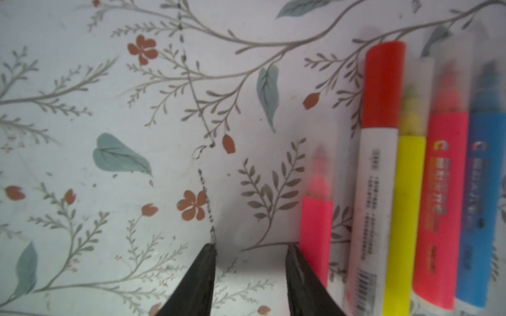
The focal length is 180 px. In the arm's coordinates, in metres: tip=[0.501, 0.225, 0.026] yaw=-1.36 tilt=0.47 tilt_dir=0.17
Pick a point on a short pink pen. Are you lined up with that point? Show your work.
Short pink pen: at (316, 232)
Where the gripper would land: (249, 250)
Error right in the image ≈ 0.034 m
Error up in the image ≈ 0.014 m
Image right, in the arm's axes = (cos(yaw), sin(yaw)) = (cos(-1.36), sin(-1.36)) = (0.209, -0.978)
Image up, in the arm's axes = (-sin(yaw), cos(yaw)) = (0.978, 0.209)
Move = error right × image right + error up × image up = 0.034 × (0.209, -0.978) + 0.014 × (0.978, 0.209) = (0.021, -0.030) m
Target = tip + move = (0.501, 0.225) + (0.021, -0.030) = (0.522, 0.195) m
Length of the move = √(0.021² + (-0.030)²) = 0.037 m
Lined up (within 0.02 m)? 0.037 ≥ 0.02, so no
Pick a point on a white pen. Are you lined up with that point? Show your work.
White pen: at (378, 191)
Where the gripper would land: (249, 250)
Error right in the image ≈ 0.063 m
Error up in the image ≈ 0.032 m
Image right, in the arm's axes = (cos(yaw), sin(yaw)) = (cos(-1.36), sin(-1.36)) = (0.209, -0.978)
Image up, in the arm's axes = (-sin(yaw), cos(yaw)) = (0.978, 0.209)
Move = error right × image right + error up × image up = 0.063 × (0.209, -0.978) + 0.032 × (0.978, 0.209) = (0.044, -0.055) m
Target = tip + move = (0.501, 0.225) + (0.044, -0.055) = (0.545, 0.170) m
Length of the move = √(0.044² + (-0.055)²) = 0.070 m
Lined up (within 0.02 m)? 0.070 ≥ 0.02, so no
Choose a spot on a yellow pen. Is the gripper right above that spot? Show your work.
Yellow pen: at (407, 204)
Where the gripper would land: (249, 250)
Error right in the image ≈ 0.079 m
Error up in the image ≈ 0.026 m
Image right, in the arm's axes = (cos(yaw), sin(yaw)) = (cos(-1.36), sin(-1.36)) = (0.209, -0.978)
Image up, in the arm's axes = (-sin(yaw), cos(yaw)) = (0.978, 0.209)
Move = error right × image right + error up × image up = 0.079 × (0.209, -0.978) + 0.026 × (0.978, 0.209) = (0.042, -0.072) m
Target = tip + move = (0.501, 0.225) + (0.042, -0.072) = (0.543, 0.153) m
Length of the move = √(0.042² + (-0.072)²) = 0.083 m
Lined up (within 0.02 m)? 0.083 ≥ 0.02, so no
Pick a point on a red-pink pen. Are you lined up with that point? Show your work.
Red-pink pen: at (443, 191)
Where the gripper would land: (249, 250)
Error right in the image ≈ 0.098 m
Error up in the image ≈ 0.032 m
Image right, in the arm's axes = (cos(yaw), sin(yaw)) = (cos(-1.36), sin(-1.36)) = (0.209, -0.978)
Image up, in the arm's axes = (-sin(yaw), cos(yaw)) = (0.978, 0.209)
Move = error right × image right + error up × image up = 0.098 × (0.209, -0.978) + 0.032 × (0.978, 0.209) = (0.052, -0.089) m
Target = tip + move = (0.501, 0.225) + (0.052, -0.089) = (0.553, 0.136) m
Length of the move = √(0.052² + (-0.089)²) = 0.103 m
Lined up (within 0.02 m)? 0.103 ≥ 0.02, so no
